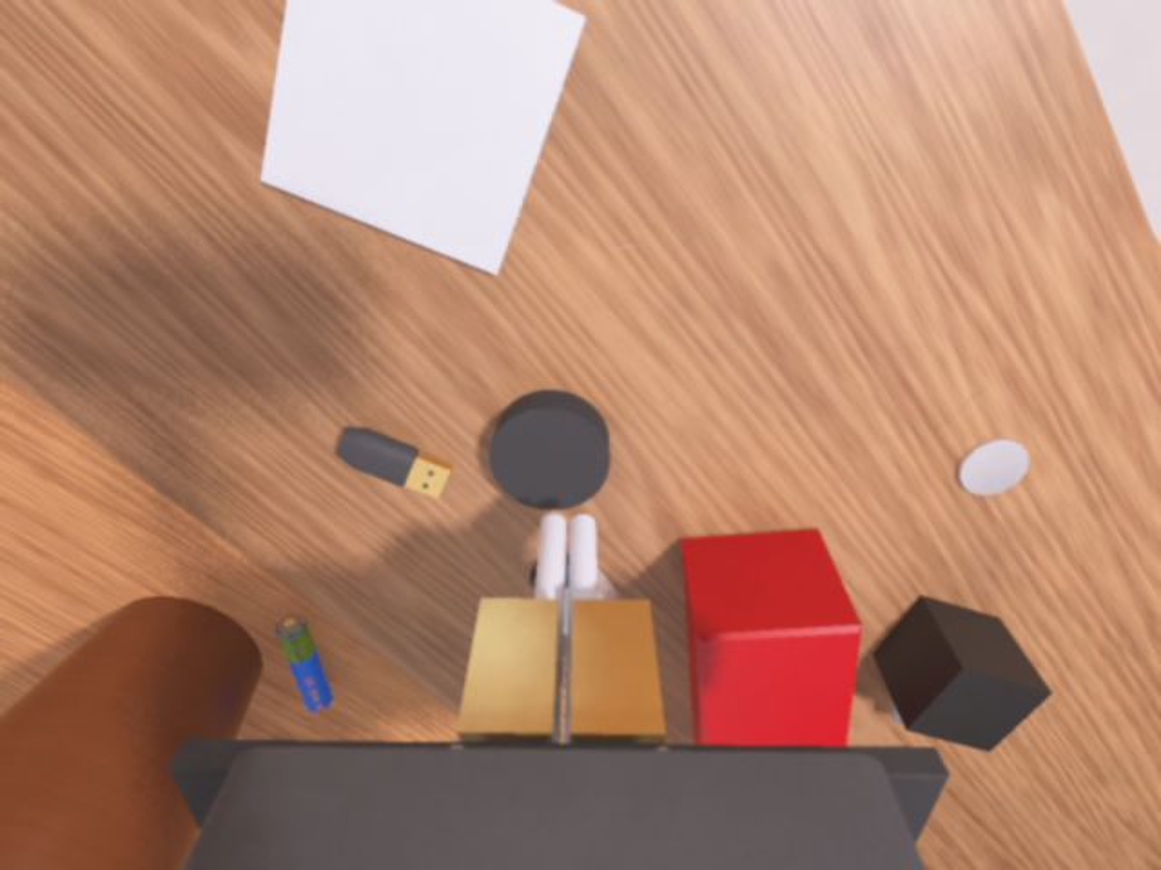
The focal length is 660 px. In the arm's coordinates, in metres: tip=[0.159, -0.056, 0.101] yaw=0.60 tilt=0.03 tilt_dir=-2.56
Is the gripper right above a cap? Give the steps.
Cap: pixel (550, 450)
Going straight down, the gripper lands at: (571, 488)
Offset right in the picture: about -0.006 m
Offset up in the picture: about 0.014 m
Picture right, in the arm's axes = (cos(yaw), sin(yaw)) = (cos(0.60), sin(0.60)) = (0.825, 0.565)
Picture up, in the arm's axes = (-sin(yaw), cos(yaw)) = (-0.565, 0.825)
Move = offset right * picture right + offset up * picture up = -0.006 * (0.825, 0.565) + 0.014 * (-0.565, 0.825) = (-0.013, 0.008) m
New position = tip + move = (0.159, -0.056) + (-0.013, 0.008) = (0.146, -0.048) m
Length of the move = sqrt((-0.013)^2 + 0.008^2) = 0.015 m
Lined up (within 0.02 m)? 0.015 < 0.02, so yes
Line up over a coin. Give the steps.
Coin: pixel (993, 466)
Going straight down, the gripper lands at: (571, 488)
Offset right in the picture: about 0.130 m
Offset up in the picture: about 0.006 m
Picture right, in the arm's axes = (cos(yaw), sin(yaw)) = (cos(0.60), sin(0.60)) = (0.825, 0.565)
Picture up, in the arm's axes = (-sin(yaw), cos(yaw)) = (-0.565, 0.825)
Move = offset right * picture right + offset up * picture up = 0.130 * (0.825, 0.565) + 0.006 * (-0.565, 0.825) = (0.104, 0.078) m
New position = tip + move = (0.159, -0.056) + (0.104, 0.078) = (0.263, 0.022) m
Length of the move = sqrt(0.104^2 + 0.078^2) = 0.130 m
Already lined up (within 0.02 m)? 0.130 >= 0.02, so no
